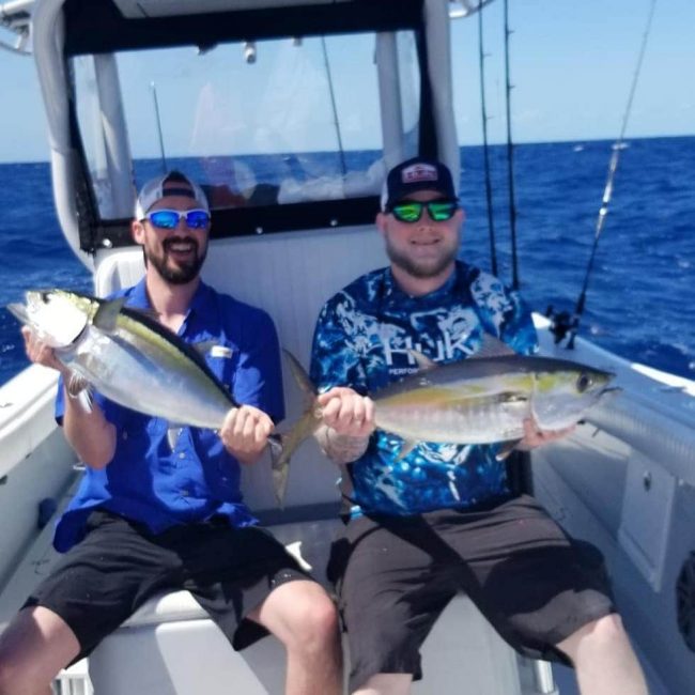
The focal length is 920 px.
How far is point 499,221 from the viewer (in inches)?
562

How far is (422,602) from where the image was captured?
2.42 metres

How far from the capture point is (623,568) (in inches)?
129

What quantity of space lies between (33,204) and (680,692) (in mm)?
20285

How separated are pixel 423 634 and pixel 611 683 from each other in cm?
47

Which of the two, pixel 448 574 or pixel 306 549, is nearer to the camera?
pixel 448 574

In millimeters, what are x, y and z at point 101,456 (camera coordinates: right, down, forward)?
(-714, 314, 2668)

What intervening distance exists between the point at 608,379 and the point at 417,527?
2.33 feet

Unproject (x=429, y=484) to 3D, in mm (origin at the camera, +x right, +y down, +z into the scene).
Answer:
(234, 393, 2637)

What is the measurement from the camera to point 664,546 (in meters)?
2.88

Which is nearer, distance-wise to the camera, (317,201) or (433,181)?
(433,181)

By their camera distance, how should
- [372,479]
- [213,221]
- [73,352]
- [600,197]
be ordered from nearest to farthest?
[73,352] → [372,479] → [213,221] → [600,197]

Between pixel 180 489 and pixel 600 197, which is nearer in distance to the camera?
pixel 180 489

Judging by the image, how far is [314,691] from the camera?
7.52ft

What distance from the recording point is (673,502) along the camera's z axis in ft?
9.31

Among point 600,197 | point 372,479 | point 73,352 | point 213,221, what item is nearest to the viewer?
point 73,352

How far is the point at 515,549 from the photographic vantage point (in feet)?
8.14

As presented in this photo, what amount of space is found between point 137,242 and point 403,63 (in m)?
1.25

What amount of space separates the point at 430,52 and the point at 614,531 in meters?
1.92

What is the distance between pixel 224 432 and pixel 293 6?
71.0 inches

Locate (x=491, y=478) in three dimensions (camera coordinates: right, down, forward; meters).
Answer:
(0.42, 0.38, 2.67)

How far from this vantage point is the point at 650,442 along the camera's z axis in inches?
110

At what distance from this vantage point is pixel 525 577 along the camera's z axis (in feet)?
7.82
